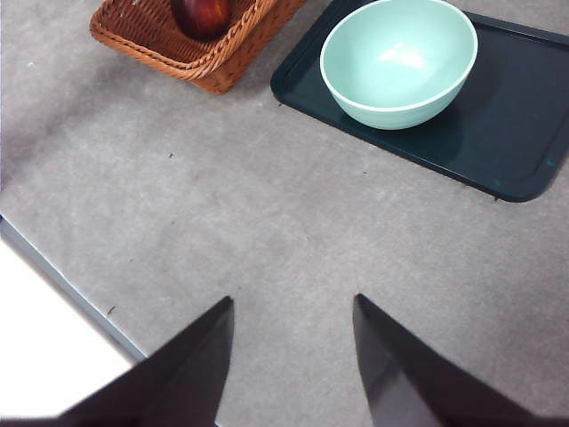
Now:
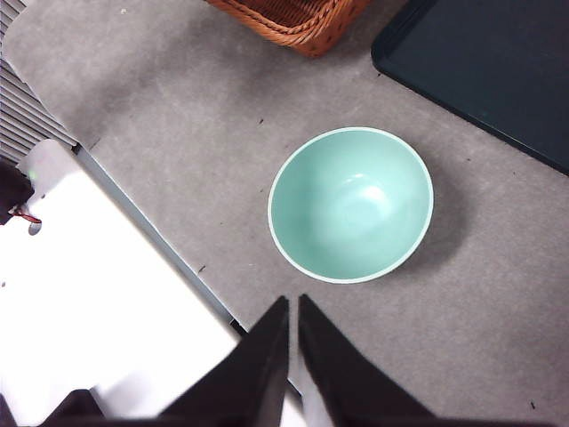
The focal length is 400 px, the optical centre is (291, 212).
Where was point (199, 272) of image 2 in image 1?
[108, 314]
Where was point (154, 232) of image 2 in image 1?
[59, 279]
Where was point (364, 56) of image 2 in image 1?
[266, 89]
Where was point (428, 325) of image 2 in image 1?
[342, 334]
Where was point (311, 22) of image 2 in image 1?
[207, 57]
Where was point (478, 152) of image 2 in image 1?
[373, 165]
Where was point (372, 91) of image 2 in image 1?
[274, 119]
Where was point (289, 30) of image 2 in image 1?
[187, 66]
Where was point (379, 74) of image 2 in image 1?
[280, 104]
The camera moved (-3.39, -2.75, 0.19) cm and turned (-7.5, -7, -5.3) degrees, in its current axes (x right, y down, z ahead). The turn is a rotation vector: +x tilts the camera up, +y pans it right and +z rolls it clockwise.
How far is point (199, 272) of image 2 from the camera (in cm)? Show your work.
Match in image 1: (108, 314)
Lens distortion: small
Corrected for the turn = (108, 314) rotated by (7.5, 7, 5.3) degrees = (162, 242)
Shift in x = 162 − 199 = -37 px
Pixels from centre = 162 − 291 = -129 px
Depth = (focal length × move right − pixels from centre × move ahead) / shift = (400 × (-3.39) − (-129) × 0.19) / (-37) = (-1356 − (-24.51)) / (-37) = -1331.49 / (-37) = 36.0 cm
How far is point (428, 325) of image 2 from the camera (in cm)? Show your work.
Match in image 1: (342, 334)
Lens distortion: small
Corrected for the turn = (342, 334) rotated by (7.5, 7, 5.3) degrees = (381, 287)
Shift in x = 381 − 428 = -47 px
Pixels from centre = 381 − 291 = 90 px
Depth = (focal length × move right − pixels from centre × move ahead) / shift = (400 × (-3.39) − 90 × 0.19) / (-47) = (-1356 − 17.1) / (-47) = -1373.1 / (-47) = 29.2 cm
